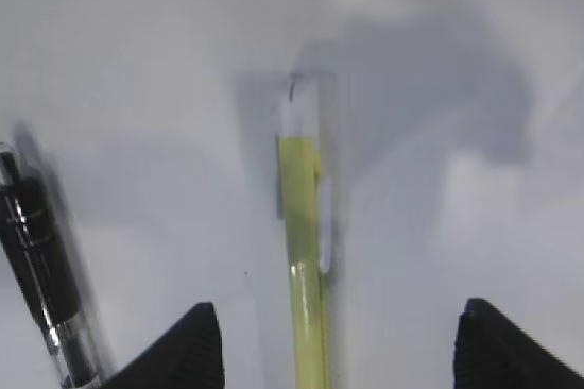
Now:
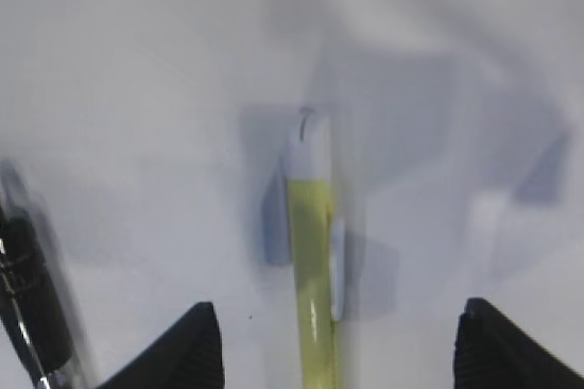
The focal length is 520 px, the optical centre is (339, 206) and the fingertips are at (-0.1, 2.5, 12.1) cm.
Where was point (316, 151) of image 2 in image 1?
[305, 110]
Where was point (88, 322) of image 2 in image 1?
[95, 280]
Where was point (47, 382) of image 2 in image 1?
[55, 333]
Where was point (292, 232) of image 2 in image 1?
[283, 188]
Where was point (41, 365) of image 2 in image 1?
[50, 316]
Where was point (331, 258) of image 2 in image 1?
[319, 217]
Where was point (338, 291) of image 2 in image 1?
[325, 247]
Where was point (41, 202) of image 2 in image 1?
[52, 163]
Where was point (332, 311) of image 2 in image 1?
[320, 265]
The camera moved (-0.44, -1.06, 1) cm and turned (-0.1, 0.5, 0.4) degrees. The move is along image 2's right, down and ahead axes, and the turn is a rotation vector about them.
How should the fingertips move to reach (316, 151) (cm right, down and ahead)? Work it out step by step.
Match in image 1: (305, 110)
Lens distortion: small
Without the rotation = (305, 110) rotated by (0.1, -0.5, -0.4) degrees = (300, 109)
Disparity in y = 109 - 151 = -42 px
Pixels from centre = 109 - 206 = -97 px
Depth = (focal length · move down - pixels from centre · move ahead) / disparity = (520 · (-1.06) - (-97) · 1) / (-42) = (-551.2 - (-97)) / (-42) = -454.2 / (-42) = 10.8 cm
Right of the camera = (x - centre x) · depth / focal length = (316 - 339) · 10.8 / 520 = -0.5 cm
Down from the camera = (y - centre y) · depth / focal length = (151 - 206) · 10.8 / 520 = -1.1 cm
From the fingertips = (right, down, depth) - fingertips = (-0.5, -1.1, 10.8) - (-0.1, 2.5, 12.1) = (-0.4, -3.6, -1.3) cm
Is that point where the fingertips would close? no
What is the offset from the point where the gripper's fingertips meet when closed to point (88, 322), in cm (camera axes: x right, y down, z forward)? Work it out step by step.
Match in image 1: (95, 280)
Lens distortion: small
Without the rotation = (95, 280) rotated by (0.1, -0.5, -0.4) degrees = (90, 281)
Disparity in y = 281 - 322 = -41 px
Pixels from centre = 281 - 206 = 75 px
Depth = (focal length · move down - pixels from centre · move ahead) / disparity = (520 · (-1.06) - 75 · 1) / (-41) = (-551.2 - 75) / (-41) = -626.2 / (-41) = 15.3 cm
Right of the camera = (x - centre x) · depth / focal length = (88 - 339) · 15.3 / 520 = -7.4 cm
Down from the camera = (y - centre y) · depth / focal length = (322 - 206) · 15.3 / 520 = 3.4 cm
From the fingertips = (right, down, depth) - fingertips = (-7.4, 3.4, 15.3) - (-0.1, 2.5, 12.1) = (-7.3, 0.9, 3.2) cm
Is that point where the fingertips would close? no
